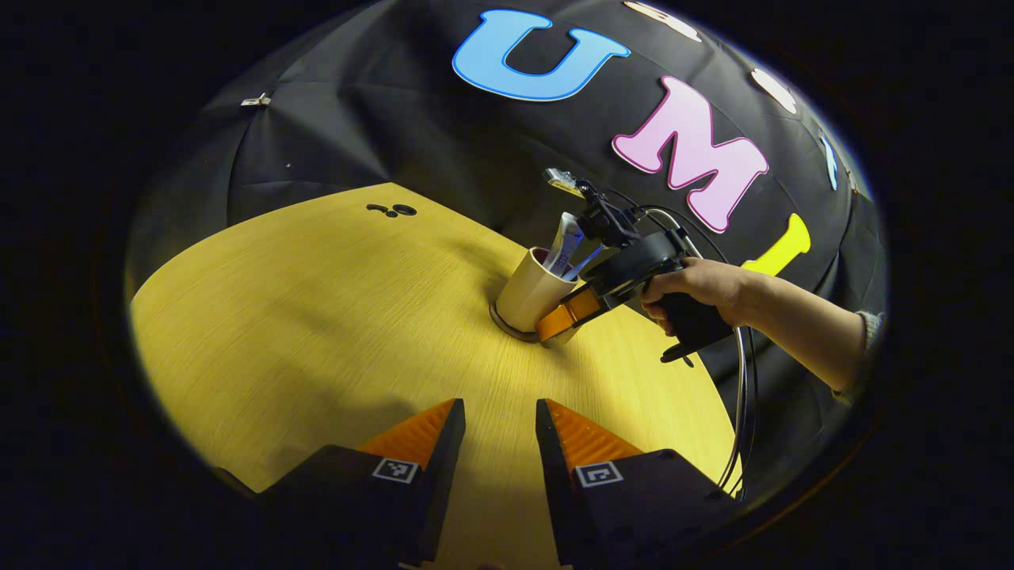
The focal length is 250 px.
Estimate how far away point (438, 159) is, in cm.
49.2
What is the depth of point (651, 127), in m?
0.336
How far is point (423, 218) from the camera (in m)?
0.480
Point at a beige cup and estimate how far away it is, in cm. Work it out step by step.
Location: (533, 291)
Edges: (509, 279), (553, 309)
Span in the image = sqrt((553 - 509)^2 + (309 - 279)^2) = 53 px
Physical span ≈ 7.1 cm
Distance = focal length * physical span / span in the image = 250 * 7.1 / 53 = 33.5 cm
